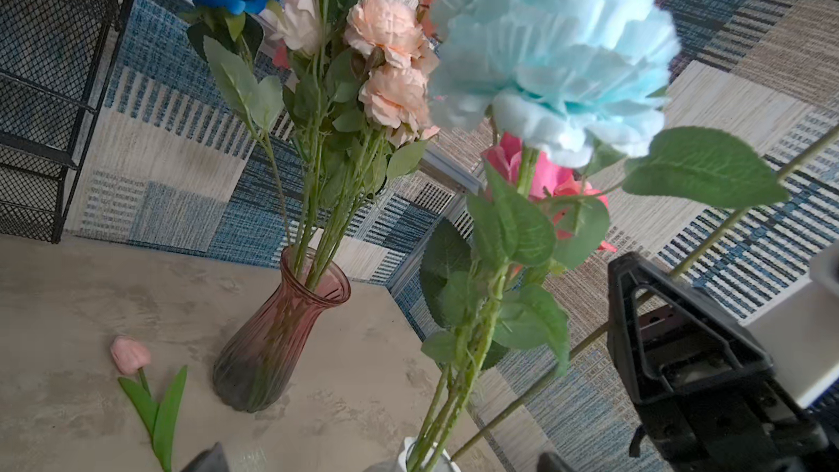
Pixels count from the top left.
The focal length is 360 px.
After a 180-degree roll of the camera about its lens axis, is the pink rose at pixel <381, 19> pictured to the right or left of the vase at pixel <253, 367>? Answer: Left
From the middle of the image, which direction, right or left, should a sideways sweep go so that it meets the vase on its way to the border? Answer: Left
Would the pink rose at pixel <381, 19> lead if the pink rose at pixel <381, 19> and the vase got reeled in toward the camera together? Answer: Yes
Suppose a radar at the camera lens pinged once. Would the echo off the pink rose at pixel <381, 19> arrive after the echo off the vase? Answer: No
